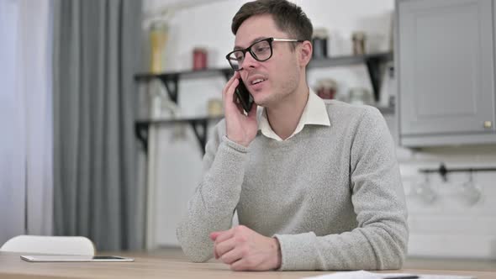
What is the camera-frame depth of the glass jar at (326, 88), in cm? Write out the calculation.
Opposite edges: (314, 88), (337, 88)
Physical size across the view ≈ 11.9 cm
Size in pixels = 337 − 314 = 23 px
Focal length ≈ 620 px
Depth = focal length × physical size ÷ size in pixels = 620 × 11.9 ÷ 23 = 320.8 cm
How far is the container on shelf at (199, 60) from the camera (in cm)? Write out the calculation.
Opposite edges: (200, 47), (200, 70)
Physical size across the view ≈ 13.6 cm
Size in pixels = 70 − 47 = 23 px
Depth = focal length × physical size ÷ size in pixels = 620 × 13.6 ÷ 23 = 366.6 cm
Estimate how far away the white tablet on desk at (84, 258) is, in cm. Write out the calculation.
Opposite edges: (20, 258), (134, 259)
Physical size across the view ≈ 24.8 cm
Size in pixels = √((134 − 20)² + (259 − 258)²) = 114 px
Depth = focal length × physical size ÷ size in pixels = 620 × 24.8 ÷ 114 = 134.9 cm
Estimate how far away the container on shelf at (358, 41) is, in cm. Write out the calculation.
Opposite edges: (358, 31), (358, 55)
Physical size across the view ≈ 12.5 cm
Size in pixels = 55 − 31 = 24 px
Depth = focal length × physical size ÷ size in pixels = 620 × 12.5 ÷ 24 = 322.9 cm
